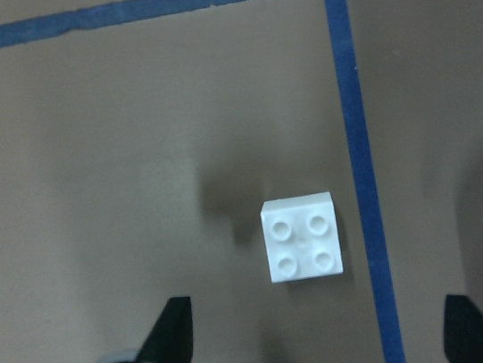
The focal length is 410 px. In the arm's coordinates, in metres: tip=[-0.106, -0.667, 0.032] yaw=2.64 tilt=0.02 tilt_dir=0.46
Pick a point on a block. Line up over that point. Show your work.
Block: at (298, 225)
Going straight down, the gripper lands at: (317, 281)
Gap right in the image ≈ -0.008 m
Gap up in the image ≈ 0.023 m
Image right, in the arm's axes = (cos(yaw), sin(yaw)) = (cos(2.64), sin(2.64)) = (-0.877, 0.481)
Image up, in the arm's axes = (-sin(yaw), cos(yaw)) = (-0.481, -0.877)
Move = gap right × image right + gap up × image up = -0.008 × (-0.877, 0.481) + 0.023 × (-0.481, -0.877) = (-0.004, -0.024) m
New position = tip + move = (-0.106, -0.667) + (-0.004, -0.024) = (-0.110, -0.691) m
Length of the move = √((-0.004)² + (-0.024)²) = 0.024 m
Lined up before the move (within 0.02 m)? 0.024 ≥ 0.02, so no
